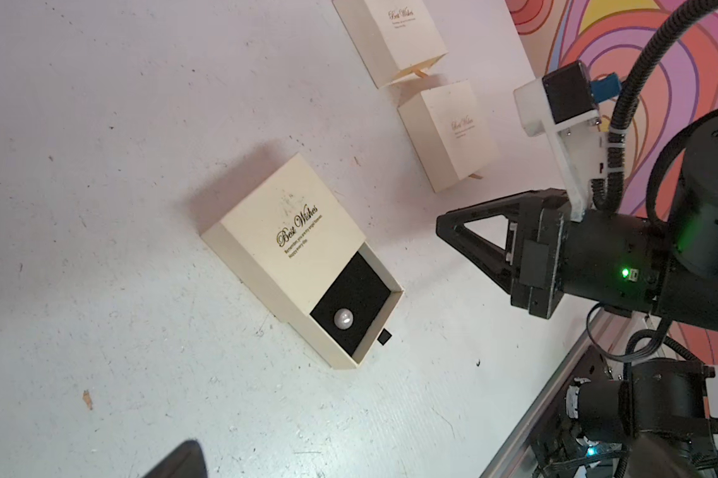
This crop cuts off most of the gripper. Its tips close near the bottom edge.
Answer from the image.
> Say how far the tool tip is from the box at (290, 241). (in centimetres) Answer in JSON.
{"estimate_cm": 20.7}
